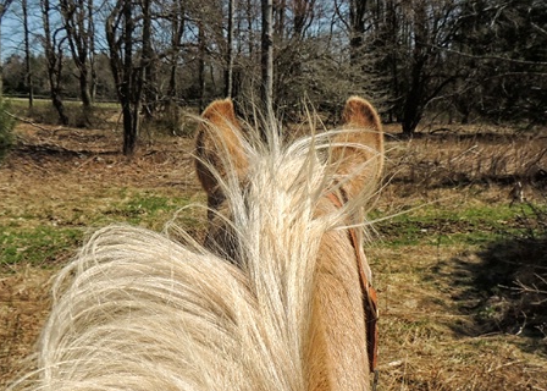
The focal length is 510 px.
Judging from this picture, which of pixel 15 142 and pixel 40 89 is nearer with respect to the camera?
pixel 15 142

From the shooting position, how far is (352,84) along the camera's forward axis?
16118 mm

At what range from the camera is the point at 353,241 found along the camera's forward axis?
4.52ft

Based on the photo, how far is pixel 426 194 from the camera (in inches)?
431

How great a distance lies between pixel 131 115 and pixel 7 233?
775cm

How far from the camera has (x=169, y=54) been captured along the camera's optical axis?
15.2 meters

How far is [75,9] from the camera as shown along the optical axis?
19.6 m

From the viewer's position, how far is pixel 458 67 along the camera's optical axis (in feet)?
66.9

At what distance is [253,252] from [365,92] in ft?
53.6

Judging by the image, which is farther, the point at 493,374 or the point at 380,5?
the point at 380,5

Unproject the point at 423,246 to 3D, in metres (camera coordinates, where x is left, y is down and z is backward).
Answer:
(-2.18, 0.77, -7.64)

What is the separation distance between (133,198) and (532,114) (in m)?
12.4

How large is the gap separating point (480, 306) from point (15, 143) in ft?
35.6

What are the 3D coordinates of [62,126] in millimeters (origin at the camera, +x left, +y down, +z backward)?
(8314, -2675, -19753)

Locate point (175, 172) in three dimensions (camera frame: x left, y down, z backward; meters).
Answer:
(2.36, -0.51, -12.01)

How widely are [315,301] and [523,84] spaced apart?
17532 mm

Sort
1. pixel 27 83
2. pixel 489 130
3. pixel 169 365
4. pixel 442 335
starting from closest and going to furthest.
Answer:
pixel 169 365 < pixel 442 335 < pixel 489 130 < pixel 27 83

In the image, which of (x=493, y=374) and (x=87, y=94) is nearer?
(x=493, y=374)

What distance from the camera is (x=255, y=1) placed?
62.9 feet

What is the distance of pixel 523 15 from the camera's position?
1770 cm

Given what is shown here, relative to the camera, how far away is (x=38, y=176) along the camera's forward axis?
36.3ft

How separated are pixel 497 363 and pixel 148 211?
593 centimetres

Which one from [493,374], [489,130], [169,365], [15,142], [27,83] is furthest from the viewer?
[27,83]
